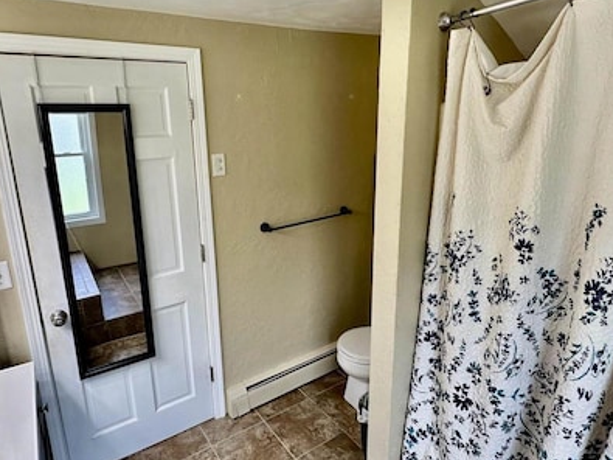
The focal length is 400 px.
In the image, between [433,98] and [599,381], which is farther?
[433,98]

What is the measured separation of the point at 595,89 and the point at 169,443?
237 centimetres

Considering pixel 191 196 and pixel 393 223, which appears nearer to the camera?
pixel 393 223

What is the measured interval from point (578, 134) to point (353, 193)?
1.51 metres

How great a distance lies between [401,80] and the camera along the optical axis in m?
1.29

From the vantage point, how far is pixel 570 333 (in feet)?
3.68

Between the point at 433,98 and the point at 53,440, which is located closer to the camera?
the point at 433,98

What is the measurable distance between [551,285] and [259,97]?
4.90ft

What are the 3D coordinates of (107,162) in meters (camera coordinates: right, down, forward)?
(-0.86, -0.29, 1.65)

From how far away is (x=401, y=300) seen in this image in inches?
57.8

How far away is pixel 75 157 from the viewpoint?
1.58 metres

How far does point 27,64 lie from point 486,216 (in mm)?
1716

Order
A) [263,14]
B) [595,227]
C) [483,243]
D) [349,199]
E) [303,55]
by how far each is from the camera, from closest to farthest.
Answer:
[595,227], [483,243], [263,14], [303,55], [349,199]

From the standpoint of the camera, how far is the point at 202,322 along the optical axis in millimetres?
2099

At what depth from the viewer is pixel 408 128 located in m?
1.32

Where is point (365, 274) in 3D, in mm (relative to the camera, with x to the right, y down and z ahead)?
(397, 299, 2802)

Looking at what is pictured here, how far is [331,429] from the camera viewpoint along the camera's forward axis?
2.26 metres

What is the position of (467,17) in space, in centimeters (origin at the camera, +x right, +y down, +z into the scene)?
(49, -65, 122)

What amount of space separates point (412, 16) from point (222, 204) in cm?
121

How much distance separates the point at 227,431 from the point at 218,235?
1.10 m

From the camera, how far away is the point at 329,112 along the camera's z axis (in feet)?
7.50

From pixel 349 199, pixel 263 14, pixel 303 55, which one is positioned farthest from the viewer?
pixel 349 199

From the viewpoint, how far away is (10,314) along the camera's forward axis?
154cm
